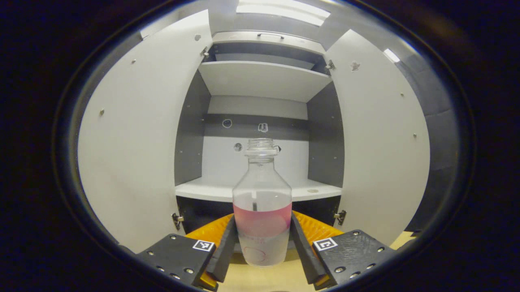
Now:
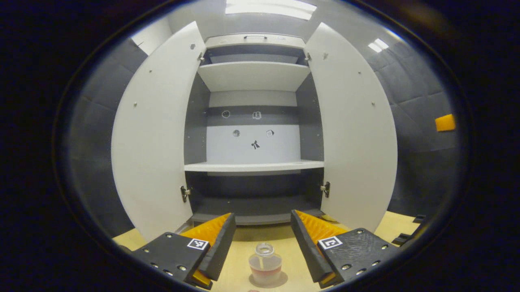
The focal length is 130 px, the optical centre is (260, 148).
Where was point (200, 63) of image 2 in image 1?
[203, 59]
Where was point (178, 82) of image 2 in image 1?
[172, 79]
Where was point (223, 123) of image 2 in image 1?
[223, 134]
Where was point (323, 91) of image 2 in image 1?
[349, 107]
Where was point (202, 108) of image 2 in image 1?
[200, 113]
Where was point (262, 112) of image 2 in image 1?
[269, 123]
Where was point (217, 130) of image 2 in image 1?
[216, 141]
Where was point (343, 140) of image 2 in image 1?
[370, 170]
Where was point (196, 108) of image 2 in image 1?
[192, 114]
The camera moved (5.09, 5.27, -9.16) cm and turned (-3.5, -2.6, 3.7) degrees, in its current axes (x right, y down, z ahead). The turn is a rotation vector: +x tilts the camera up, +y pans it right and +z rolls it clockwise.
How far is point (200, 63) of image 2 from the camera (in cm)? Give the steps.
Same point in image 1: (203, 59)
Lens distortion: too large to triangulate
Depth: about 43.1 cm
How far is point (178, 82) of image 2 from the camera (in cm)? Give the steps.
Same point in image 1: (172, 79)
Lens distortion: too large to triangulate
Depth: about 31.1 cm
